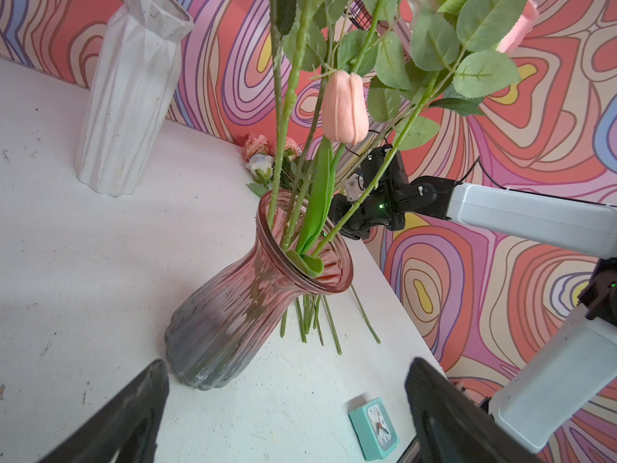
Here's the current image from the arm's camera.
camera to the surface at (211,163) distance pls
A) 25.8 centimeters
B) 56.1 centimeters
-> B
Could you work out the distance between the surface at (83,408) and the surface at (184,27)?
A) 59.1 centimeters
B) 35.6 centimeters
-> B
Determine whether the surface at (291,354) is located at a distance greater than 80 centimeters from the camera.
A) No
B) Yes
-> A
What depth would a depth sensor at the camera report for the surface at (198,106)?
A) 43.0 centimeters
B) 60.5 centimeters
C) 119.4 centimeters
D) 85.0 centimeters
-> B
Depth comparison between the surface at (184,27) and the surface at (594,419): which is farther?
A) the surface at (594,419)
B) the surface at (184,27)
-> A
